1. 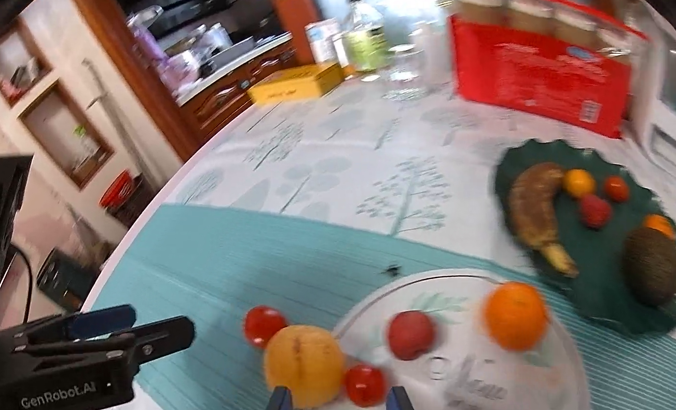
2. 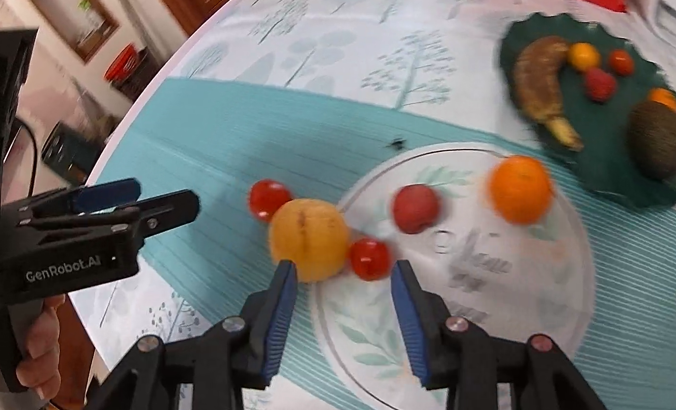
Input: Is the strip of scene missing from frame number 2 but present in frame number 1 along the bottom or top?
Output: Top.
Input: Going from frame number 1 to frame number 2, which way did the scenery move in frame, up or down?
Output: Up.
